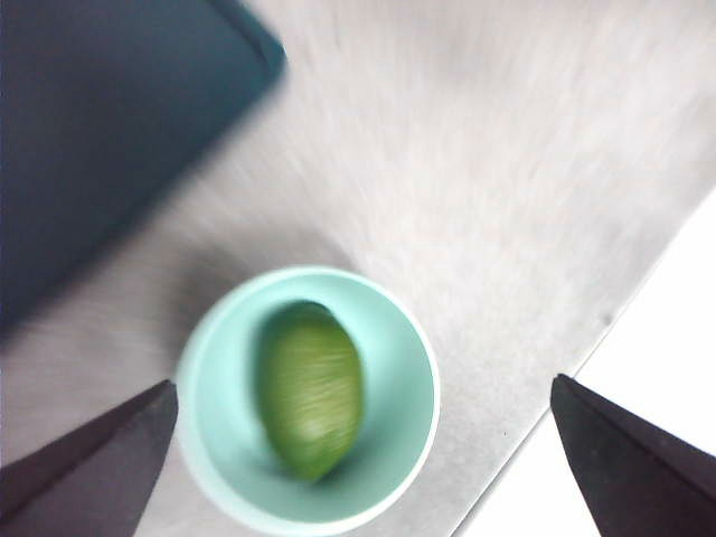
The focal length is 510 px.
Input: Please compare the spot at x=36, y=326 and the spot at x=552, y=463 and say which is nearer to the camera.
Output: The spot at x=36, y=326
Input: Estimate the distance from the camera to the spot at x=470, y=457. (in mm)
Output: 304 mm
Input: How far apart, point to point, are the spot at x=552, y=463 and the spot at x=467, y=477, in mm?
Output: 58 mm
